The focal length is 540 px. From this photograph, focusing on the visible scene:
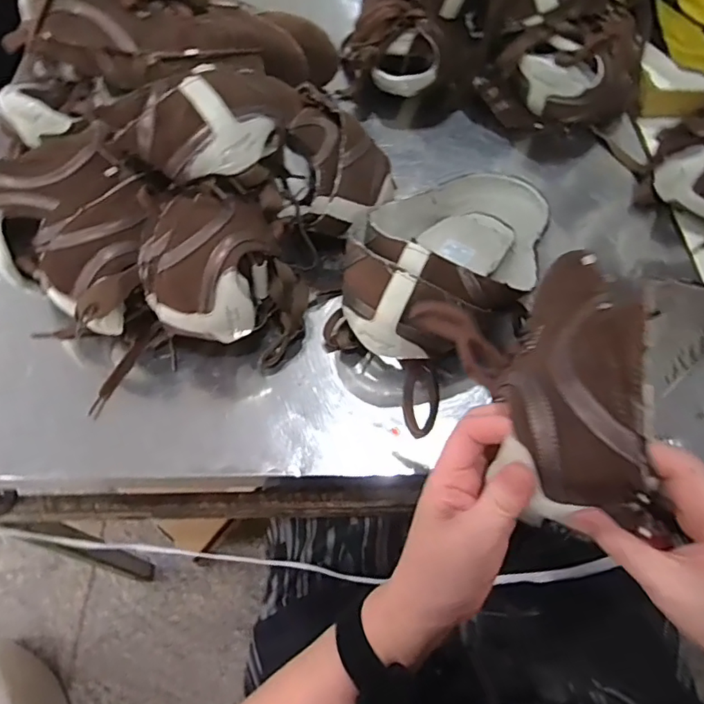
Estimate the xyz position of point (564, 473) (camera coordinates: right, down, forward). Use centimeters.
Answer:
(10.9, 6.2, 28.1)

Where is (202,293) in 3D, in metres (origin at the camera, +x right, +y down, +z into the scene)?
(-0.121, -0.048, 0.433)

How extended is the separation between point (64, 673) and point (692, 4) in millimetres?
1498

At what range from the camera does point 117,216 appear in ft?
1.528

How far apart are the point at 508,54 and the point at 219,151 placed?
1.344ft

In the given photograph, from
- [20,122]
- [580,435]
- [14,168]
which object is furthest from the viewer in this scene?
[20,122]

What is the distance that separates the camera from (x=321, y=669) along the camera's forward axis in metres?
0.324

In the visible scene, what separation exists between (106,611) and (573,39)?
4.179ft

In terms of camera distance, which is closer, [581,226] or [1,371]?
[1,371]

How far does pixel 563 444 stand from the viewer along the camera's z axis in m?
0.277

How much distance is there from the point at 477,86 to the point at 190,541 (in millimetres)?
944

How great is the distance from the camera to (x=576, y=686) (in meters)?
0.426

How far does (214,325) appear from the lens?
1.477ft

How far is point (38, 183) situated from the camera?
0.464 meters

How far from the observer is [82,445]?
500mm

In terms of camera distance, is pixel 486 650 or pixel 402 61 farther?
pixel 402 61

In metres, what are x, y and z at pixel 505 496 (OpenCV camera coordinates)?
(0.083, 0.078, 0.296)

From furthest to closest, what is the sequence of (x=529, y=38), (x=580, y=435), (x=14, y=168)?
(x=529, y=38), (x=14, y=168), (x=580, y=435)

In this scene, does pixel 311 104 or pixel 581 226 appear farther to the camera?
pixel 581 226

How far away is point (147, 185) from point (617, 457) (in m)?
0.421

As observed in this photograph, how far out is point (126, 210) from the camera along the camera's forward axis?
1.541 feet

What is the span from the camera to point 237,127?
1.448 feet

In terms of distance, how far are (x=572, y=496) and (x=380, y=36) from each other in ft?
1.978
